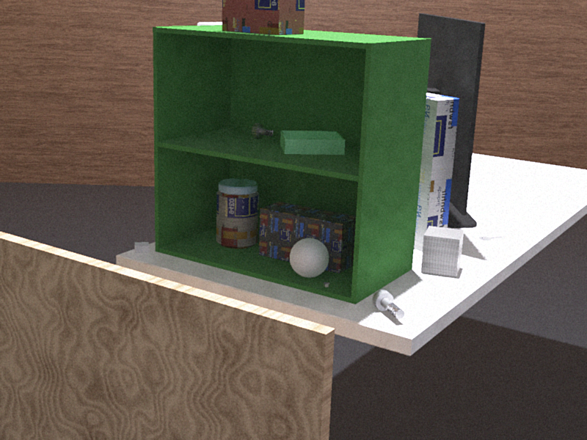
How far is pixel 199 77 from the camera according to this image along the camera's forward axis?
4.936 ft

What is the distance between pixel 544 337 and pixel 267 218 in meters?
1.764

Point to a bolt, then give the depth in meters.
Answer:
(261, 132), 1.491 meters

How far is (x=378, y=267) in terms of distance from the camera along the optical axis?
4.370ft

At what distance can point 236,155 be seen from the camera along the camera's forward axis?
135.2 centimetres

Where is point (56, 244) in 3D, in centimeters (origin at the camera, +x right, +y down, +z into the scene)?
(-108.6, 11.2, 369.0)

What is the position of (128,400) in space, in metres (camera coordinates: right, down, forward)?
(-0.232, 0.252, 1.130)

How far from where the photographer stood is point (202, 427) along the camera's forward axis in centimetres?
105.9

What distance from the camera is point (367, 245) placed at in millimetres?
1281

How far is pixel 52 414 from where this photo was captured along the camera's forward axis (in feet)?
4.050

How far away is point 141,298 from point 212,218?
22.03 inches

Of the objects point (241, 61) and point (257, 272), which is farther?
point (241, 61)

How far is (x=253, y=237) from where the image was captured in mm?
1511

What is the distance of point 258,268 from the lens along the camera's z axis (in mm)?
1405

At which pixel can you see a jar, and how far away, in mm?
[237, 213], 1482 mm

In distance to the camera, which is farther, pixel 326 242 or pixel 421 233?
pixel 421 233

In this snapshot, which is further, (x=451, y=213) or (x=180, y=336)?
(x=451, y=213)

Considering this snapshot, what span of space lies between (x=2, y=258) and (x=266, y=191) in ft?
1.816

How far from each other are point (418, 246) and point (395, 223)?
0.225m
